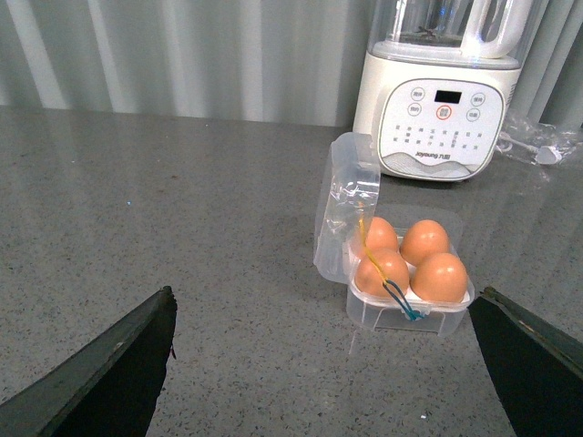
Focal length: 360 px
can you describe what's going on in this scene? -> an open clear container of brown eggs sits on a dark grey speckled surface, with a yellow and teal strip hanging off it. behind it is a white appliance with a clear jug on top and a panel of buttons, and there's a pale wall at the back. two dark gripper fingers reach in from the lower corners.
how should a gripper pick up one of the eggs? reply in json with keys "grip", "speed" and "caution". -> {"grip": "light, even pressure around the sides", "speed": "slow", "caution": "the shell can crack, so don't squeeze hard or bump the other eggs"}
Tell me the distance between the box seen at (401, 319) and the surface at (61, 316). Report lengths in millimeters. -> 274 mm
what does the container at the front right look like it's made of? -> it looks like thin, clear plastic.
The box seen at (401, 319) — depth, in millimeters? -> 288 mm
